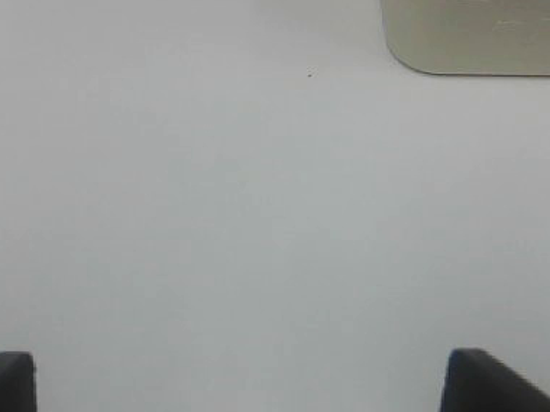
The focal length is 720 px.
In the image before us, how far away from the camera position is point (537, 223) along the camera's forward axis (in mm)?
369

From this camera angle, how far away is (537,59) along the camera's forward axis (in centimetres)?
40.7

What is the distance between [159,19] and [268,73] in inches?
3.11

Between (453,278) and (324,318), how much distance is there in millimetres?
66

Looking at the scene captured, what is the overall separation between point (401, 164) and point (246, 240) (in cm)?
9.5

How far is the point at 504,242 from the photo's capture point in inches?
14.24

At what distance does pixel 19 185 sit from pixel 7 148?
2.5 centimetres

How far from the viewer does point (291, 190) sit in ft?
1.23

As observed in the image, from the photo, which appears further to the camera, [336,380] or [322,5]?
[322,5]

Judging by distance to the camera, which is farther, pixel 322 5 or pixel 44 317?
pixel 322 5

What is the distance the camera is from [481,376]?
0.352 feet

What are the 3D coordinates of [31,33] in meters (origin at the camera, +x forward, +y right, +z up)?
(0.427, -0.145, 0.102)

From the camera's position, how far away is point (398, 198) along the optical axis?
14.72 inches

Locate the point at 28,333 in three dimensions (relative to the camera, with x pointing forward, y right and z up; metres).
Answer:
(0.323, -0.112, -0.058)

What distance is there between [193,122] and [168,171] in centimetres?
3.6

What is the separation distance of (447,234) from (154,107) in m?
0.17

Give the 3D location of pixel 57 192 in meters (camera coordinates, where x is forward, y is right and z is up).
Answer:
(0.366, -0.112, 0.007)

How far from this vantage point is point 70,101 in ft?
1.32

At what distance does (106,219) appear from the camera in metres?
0.36

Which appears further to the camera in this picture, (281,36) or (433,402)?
(281,36)

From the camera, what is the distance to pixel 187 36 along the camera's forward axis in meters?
0.43
